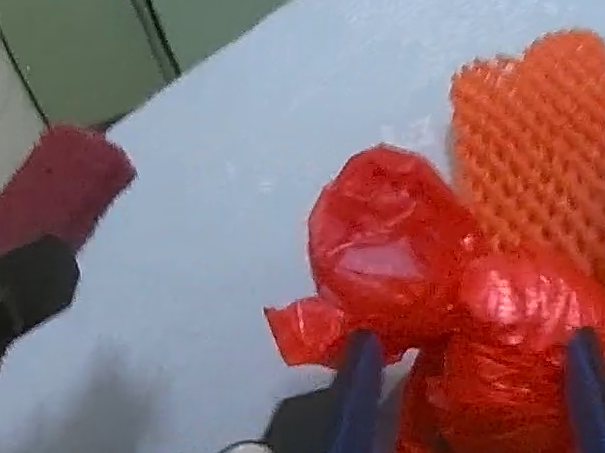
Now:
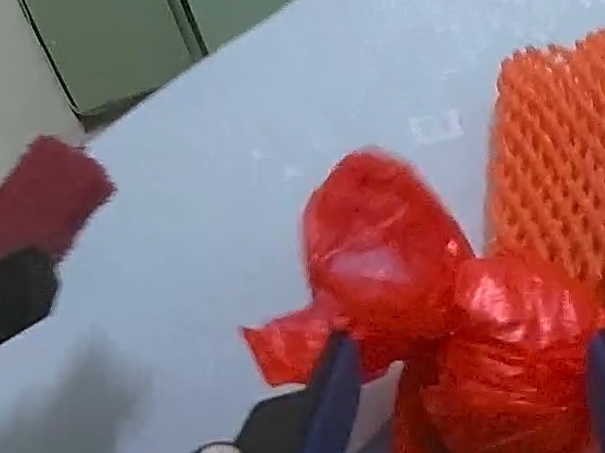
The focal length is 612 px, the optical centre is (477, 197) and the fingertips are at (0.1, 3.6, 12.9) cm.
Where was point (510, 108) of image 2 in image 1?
[468, 120]
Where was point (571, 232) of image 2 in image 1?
[552, 234]
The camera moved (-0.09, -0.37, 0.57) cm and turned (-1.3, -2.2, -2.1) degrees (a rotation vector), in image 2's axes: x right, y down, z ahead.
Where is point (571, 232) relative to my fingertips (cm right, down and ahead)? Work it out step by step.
Same point in image 1: (552, 234)
Lens distortion: small
Without the rotation = (552, 234) rotated by (1.3, 2.2, 2.1) degrees = (575, 223)
Disparity in y = 223 - 232 = -9 px, too small to triangulate
Estimated depth: about 17.3 cm
Right of the camera = (x - centre x) * depth / focal length = (571 - 477) * 17.3 / 612 = 2.7 cm
Down from the camera = (y - centre y) * depth / focal length = (232 - 197) * 17.3 / 612 = 1.0 cm
Offset = (right, down, depth) - fingertips = (2.7, 1.0, 17.3) - (0.1, 3.6, 12.9) = (2.6, -2.6, 4.4) cm
Between the fingers? no
